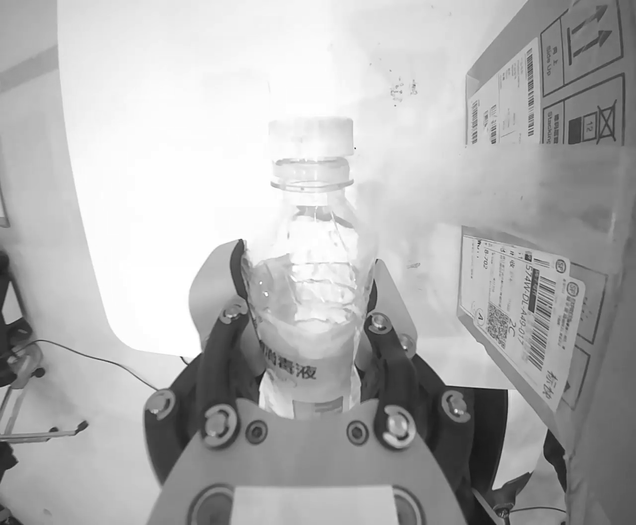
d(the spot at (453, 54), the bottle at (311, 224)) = 23.5 centimetres
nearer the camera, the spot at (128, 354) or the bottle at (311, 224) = the bottle at (311, 224)
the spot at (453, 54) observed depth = 19.5 centimetres
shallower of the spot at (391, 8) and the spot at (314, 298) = the spot at (314, 298)
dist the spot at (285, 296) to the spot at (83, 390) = 197.4 centimetres
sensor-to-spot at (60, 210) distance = 104.4 centimetres
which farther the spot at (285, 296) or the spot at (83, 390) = the spot at (83, 390)
